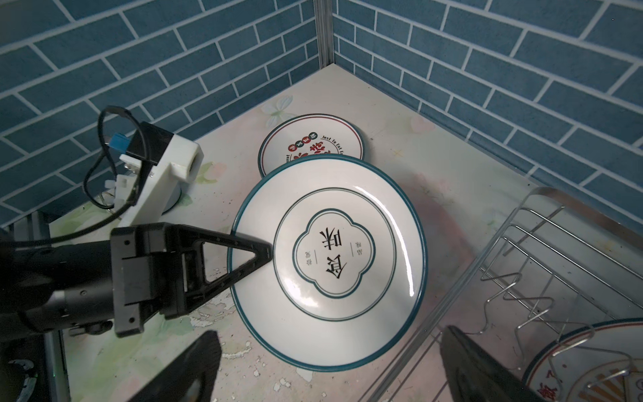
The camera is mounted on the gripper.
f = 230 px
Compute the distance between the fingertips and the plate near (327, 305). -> The distance from the fingertips to the plate near (327, 305) is 12.2 centimeters.
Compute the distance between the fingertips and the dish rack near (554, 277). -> The distance from the fingertips to the dish rack near (554, 277) is 38.5 centimeters.
